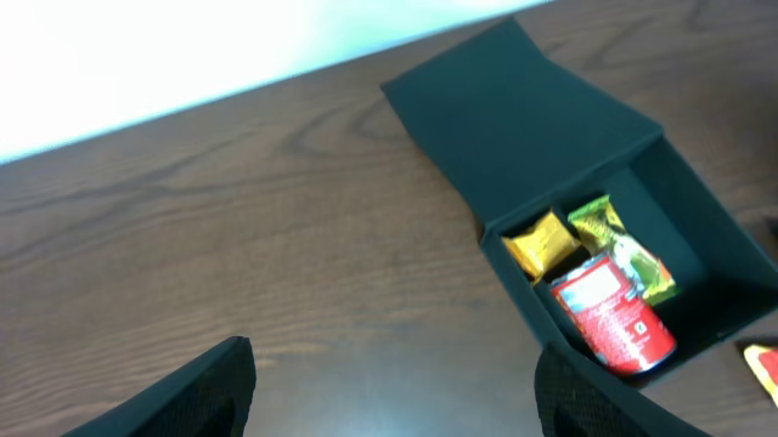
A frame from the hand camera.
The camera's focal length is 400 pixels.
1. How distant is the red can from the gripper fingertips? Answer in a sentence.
I estimate 13.2 inches.
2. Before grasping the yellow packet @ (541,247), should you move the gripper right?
yes
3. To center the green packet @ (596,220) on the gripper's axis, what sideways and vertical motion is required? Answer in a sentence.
To center the green packet @ (596,220) on the tool axis, the gripper moves 8.4 inches to the right and 4.3 inches down.
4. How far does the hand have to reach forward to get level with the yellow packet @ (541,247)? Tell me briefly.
Around 11.3 inches forward.
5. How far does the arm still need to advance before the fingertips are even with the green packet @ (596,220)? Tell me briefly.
Approximately 11.7 inches.
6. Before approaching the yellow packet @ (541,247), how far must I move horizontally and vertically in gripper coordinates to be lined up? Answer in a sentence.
It's 6.2 inches to the right and 5.3 inches down in the gripper's frame.
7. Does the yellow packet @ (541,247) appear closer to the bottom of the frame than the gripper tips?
No.
